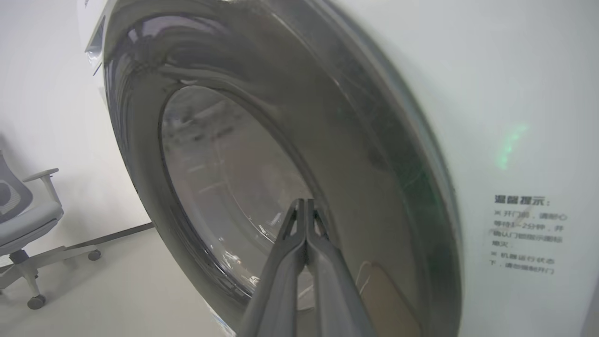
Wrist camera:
Camera-to-point [88, 152] range?
A) 207 cm B) 56 cm C) 86 cm D) 134 cm
D)
I'd like the distance from the camera to point [501, 79].
A) 28 cm B) 9 cm C) 16 cm
B)
Which is closer: point [42, 227], point [455, 75]?
A) point [42, 227] B) point [455, 75]
B)
